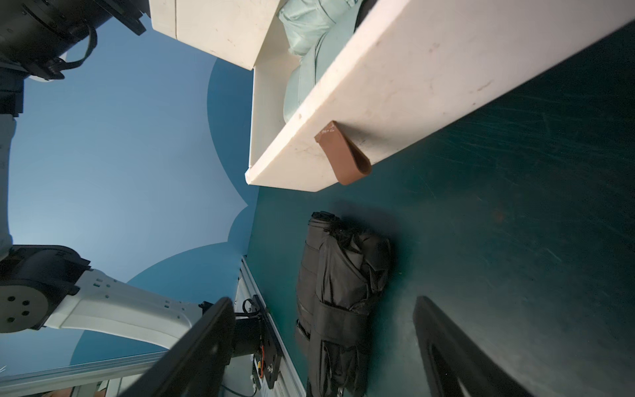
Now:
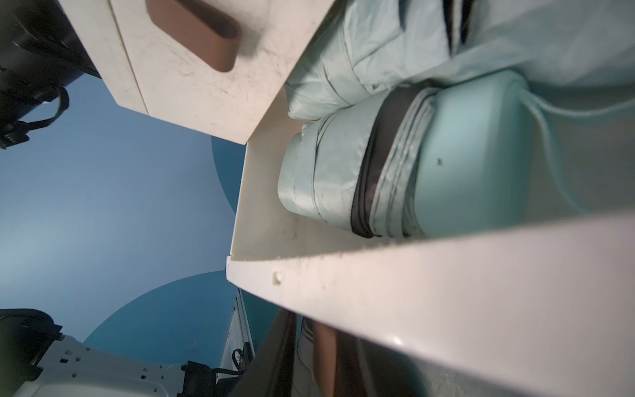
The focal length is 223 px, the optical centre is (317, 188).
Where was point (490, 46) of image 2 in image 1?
out of view
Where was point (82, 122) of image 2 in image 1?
[84, 99]
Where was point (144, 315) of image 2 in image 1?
[153, 285]
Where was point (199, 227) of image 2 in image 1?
[201, 199]
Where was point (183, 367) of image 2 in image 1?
[200, 305]
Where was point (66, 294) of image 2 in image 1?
hidden
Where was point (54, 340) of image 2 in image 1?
[85, 270]
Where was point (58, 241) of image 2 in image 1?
[67, 214]
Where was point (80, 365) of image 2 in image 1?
[110, 290]
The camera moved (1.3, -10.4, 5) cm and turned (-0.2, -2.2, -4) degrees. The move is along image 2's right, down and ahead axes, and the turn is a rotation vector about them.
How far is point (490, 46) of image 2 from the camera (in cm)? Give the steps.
Match in image 1: out of view, so can't triangulate
Depth ~ 6.2 cm
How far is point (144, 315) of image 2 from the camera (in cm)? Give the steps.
Match in image 1: (153, 285)
Lens distortion: small, but non-square pixels can throw off triangulation
Depth ~ 63.6 cm
